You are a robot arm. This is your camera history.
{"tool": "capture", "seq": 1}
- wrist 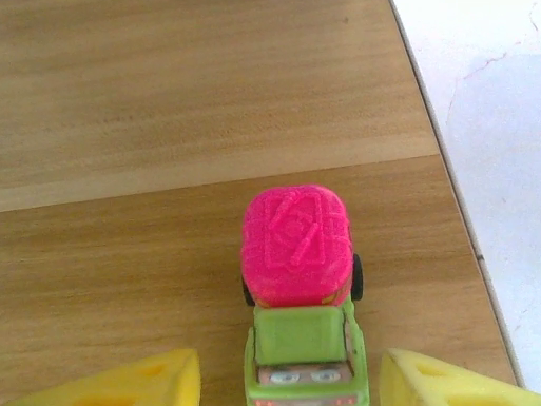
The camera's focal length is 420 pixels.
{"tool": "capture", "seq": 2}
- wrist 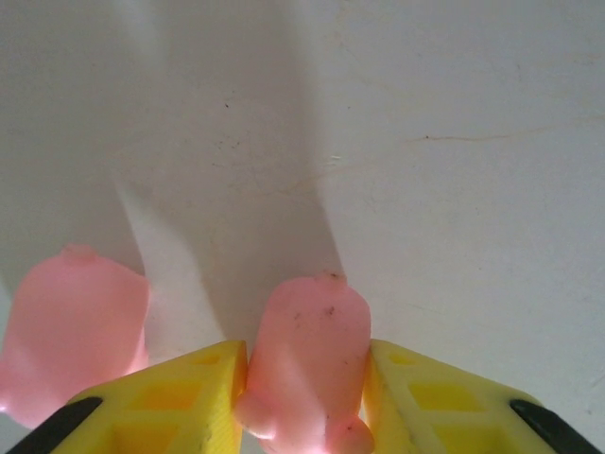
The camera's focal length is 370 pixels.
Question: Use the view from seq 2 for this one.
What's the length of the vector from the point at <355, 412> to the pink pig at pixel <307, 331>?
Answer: Close to 22 mm.

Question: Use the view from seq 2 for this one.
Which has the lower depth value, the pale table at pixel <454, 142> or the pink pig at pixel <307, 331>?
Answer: The pink pig, it seems.

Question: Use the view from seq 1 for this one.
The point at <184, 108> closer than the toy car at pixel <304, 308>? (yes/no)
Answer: no

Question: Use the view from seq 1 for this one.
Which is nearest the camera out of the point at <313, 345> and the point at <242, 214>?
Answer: Pretty sure it's the point at <313, 345>.

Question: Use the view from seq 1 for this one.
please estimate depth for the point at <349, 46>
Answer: Around 165 mm.

